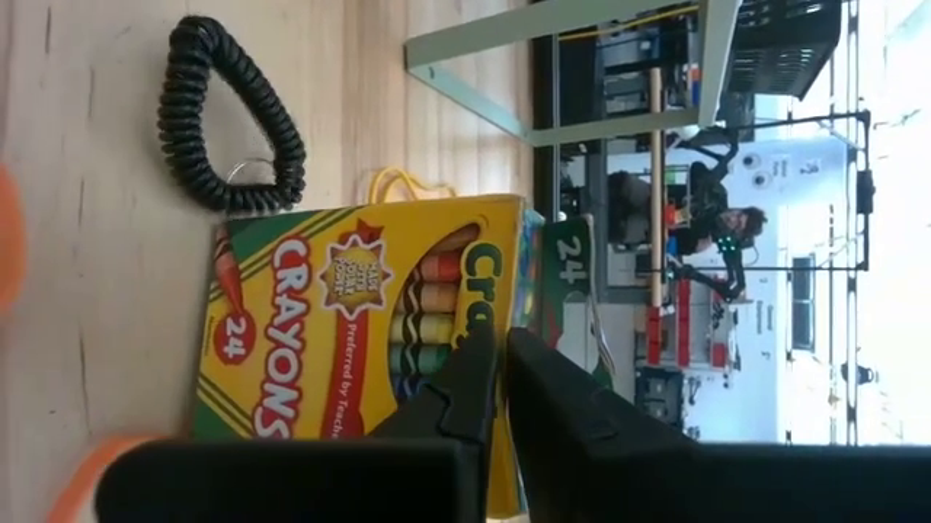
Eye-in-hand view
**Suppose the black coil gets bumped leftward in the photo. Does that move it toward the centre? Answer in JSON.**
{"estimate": "no"}

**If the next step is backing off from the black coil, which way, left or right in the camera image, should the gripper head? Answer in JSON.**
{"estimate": "right"}

